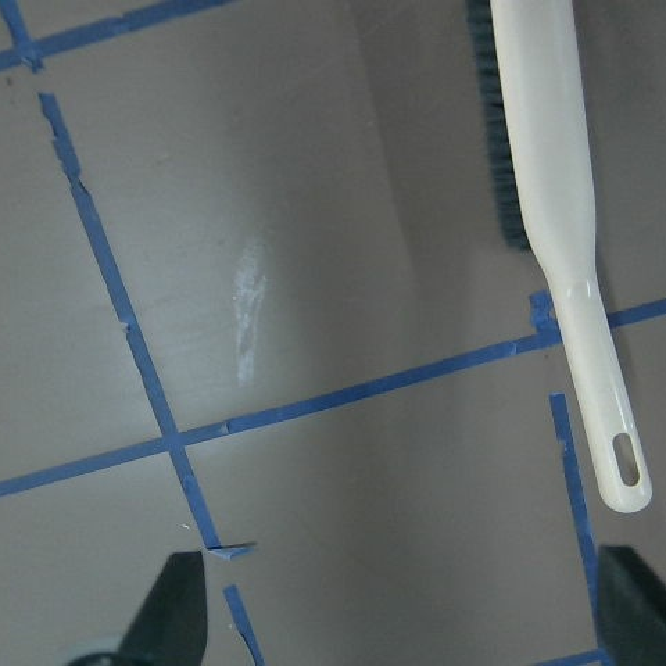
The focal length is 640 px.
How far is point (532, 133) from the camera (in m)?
0.311
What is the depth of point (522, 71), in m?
0.305
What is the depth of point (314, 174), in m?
0.366
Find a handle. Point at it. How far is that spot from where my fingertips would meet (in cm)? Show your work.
Where the fingertips would meet: pixel (396, 566), depth ≈ 16.0 cm
Handle: pixel (615, 444), depth ≈ 33.3 cm
Ahead = object depth - fingertip depth = 33.3 - 16.0 = 17.3 cm
Right of the fingertips ≈ 12.6 cm
Down from the fingertips ≈ -0.1 cm
Straight-line distance = sqrt(ahead^2 + right^2 + down^2) = sqrt(17.3^2 + 12.6^2 + (-0.1)^2) = 21.4 cm
